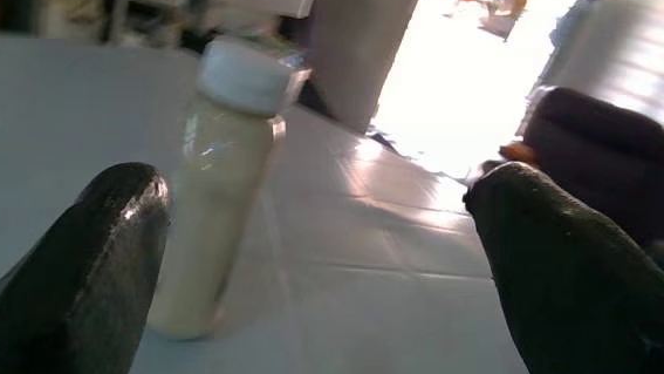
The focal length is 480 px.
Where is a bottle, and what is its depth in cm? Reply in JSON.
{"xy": [221, 185], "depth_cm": 20.2}
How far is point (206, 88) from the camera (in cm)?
19.4
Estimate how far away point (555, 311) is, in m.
0.073
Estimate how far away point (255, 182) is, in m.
0.204
